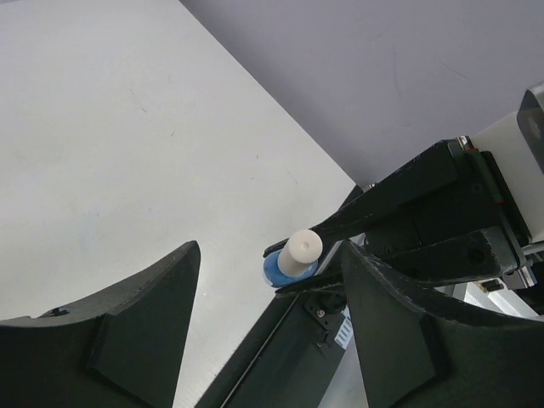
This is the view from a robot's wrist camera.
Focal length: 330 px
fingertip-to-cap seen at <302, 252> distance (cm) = 3.7
